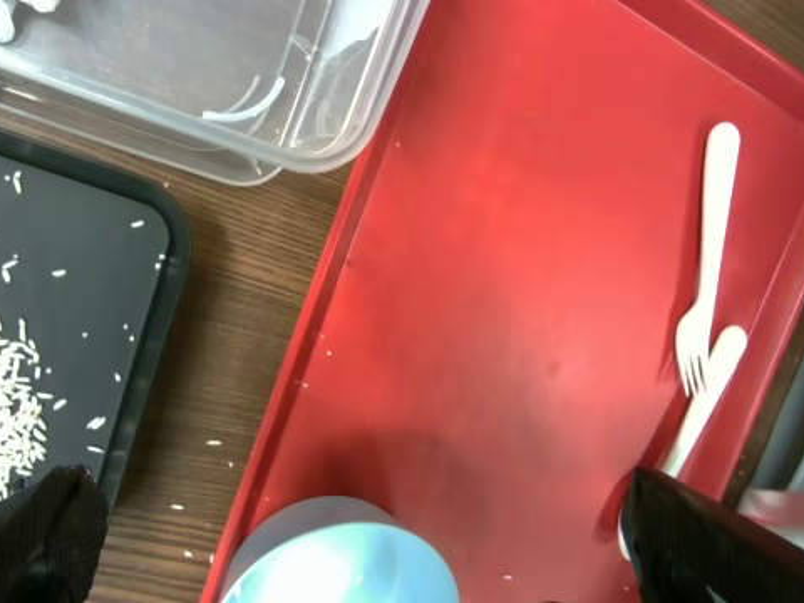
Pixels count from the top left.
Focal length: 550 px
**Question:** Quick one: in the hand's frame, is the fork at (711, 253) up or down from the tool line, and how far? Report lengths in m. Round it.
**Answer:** down by 0.04 meters

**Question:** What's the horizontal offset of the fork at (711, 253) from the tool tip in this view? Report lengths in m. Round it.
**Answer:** right by 0.20 meters

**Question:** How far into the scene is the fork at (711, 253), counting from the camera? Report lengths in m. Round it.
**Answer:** 0.31 meters

